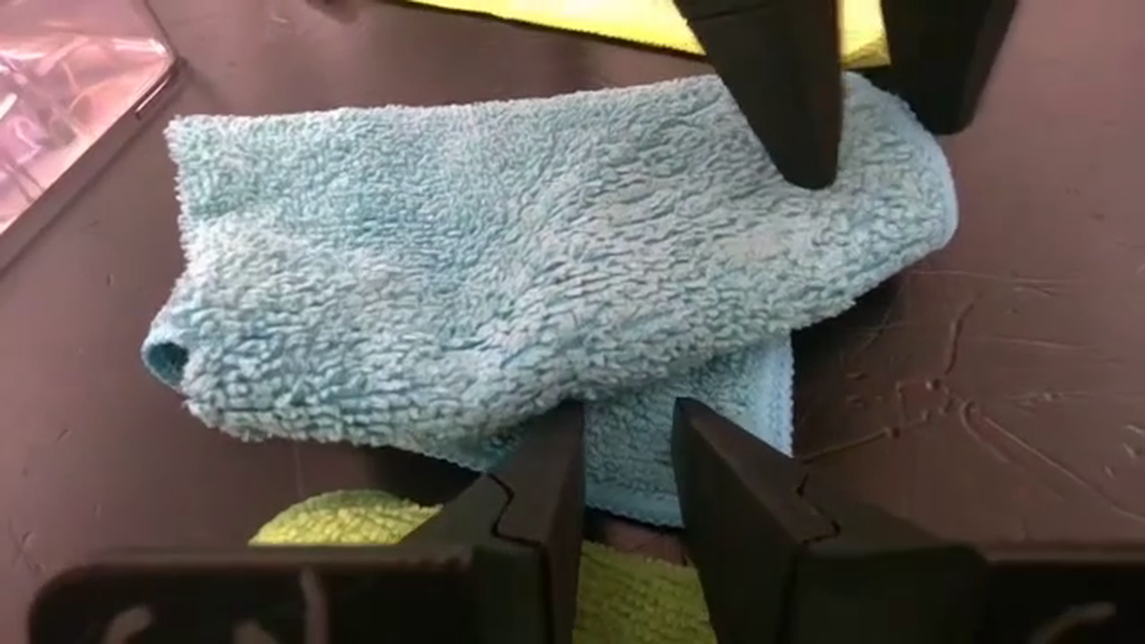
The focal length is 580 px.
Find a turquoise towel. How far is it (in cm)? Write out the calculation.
Position in the image: (535, 269)
Endpoints: (169, 301), (854, 301)
Size in pixels = 854 - 169 = 685 px
Actual size ~ 13.2 cm
Depth = focal length * actual size / size in pixels = 580 * 13.2 / 685 = 11.2 cm
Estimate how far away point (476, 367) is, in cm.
10.4
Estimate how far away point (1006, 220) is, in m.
0.135
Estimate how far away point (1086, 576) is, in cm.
3.5
